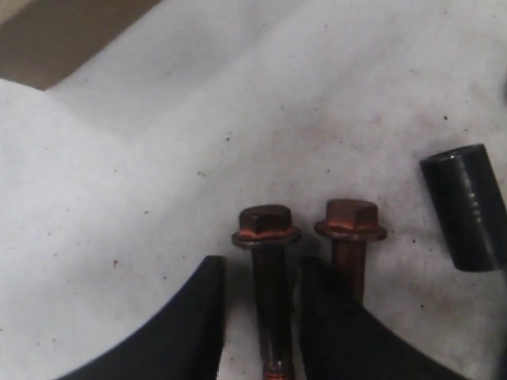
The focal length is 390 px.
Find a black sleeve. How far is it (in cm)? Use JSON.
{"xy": [466, 207], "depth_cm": 10.7}
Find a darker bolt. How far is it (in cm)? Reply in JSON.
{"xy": [268, 277], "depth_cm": 11.1}
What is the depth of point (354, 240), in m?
0.106
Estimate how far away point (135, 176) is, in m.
0.121
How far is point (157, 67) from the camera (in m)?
0.121
